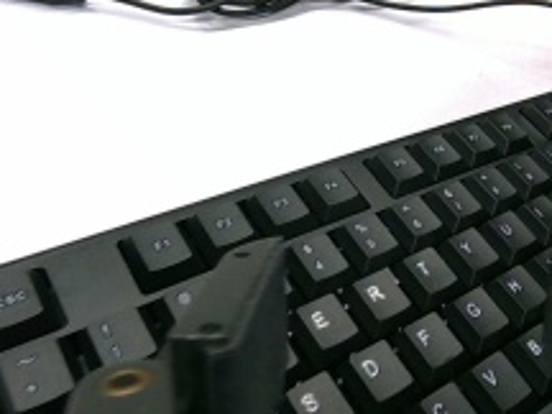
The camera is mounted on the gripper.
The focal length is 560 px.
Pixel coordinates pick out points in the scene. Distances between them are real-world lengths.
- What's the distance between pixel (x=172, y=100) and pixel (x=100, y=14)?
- about 2.7 inches
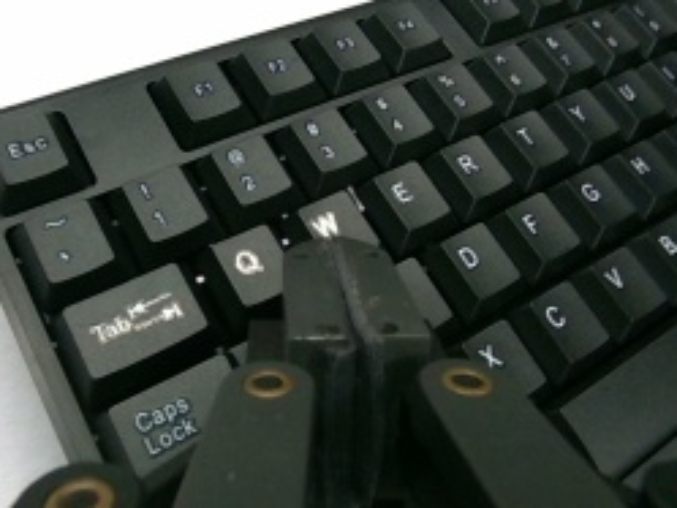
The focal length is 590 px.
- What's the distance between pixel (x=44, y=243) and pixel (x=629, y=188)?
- about 5.1 inches
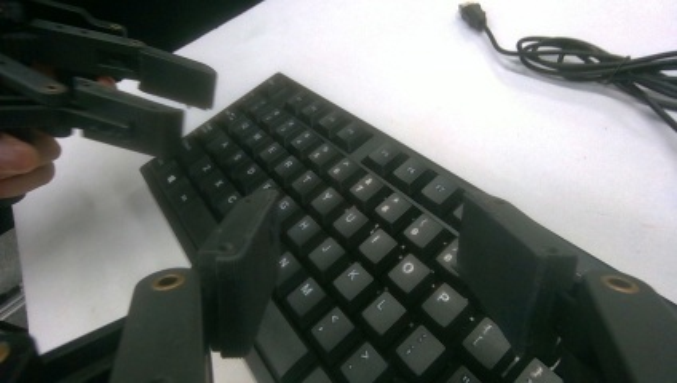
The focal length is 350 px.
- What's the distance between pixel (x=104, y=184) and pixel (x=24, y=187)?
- about 2.7 inches
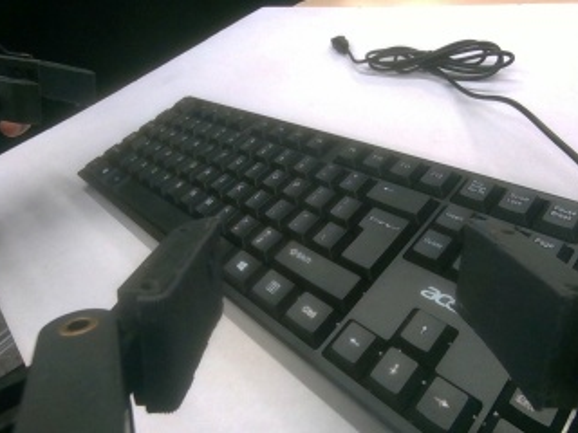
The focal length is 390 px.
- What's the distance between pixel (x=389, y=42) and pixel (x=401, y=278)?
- about 12.5 inches
